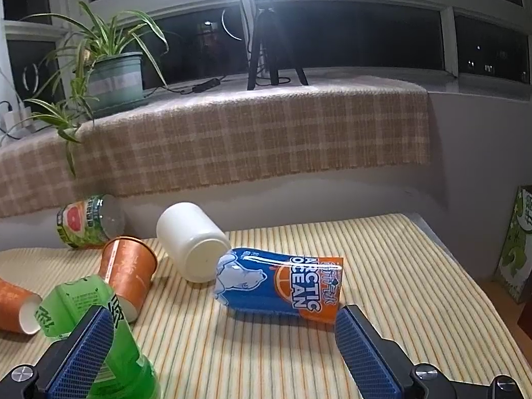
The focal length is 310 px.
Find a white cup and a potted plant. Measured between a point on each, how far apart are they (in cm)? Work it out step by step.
White cup: at (192, 239), depth ~ 35.1 cm
Potted plant: at (98, 51), depth ~ 52.2 cm
Offset in the image plane ~ 42.1 cm
Depth offset = 52.2 - 35.1 = 17.1 cm
Distance = sqrt(offset in the image plane**2 + depth offset**2) = sqrt(42.1**2 + 17.1**2) = 45.4 cm
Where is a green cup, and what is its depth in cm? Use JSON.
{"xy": [123, 393], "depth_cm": 18.9}
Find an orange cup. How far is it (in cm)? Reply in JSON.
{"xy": [129, 262], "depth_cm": 34.0}
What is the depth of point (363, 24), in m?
0.993
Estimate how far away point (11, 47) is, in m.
0.689
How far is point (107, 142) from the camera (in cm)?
47.4
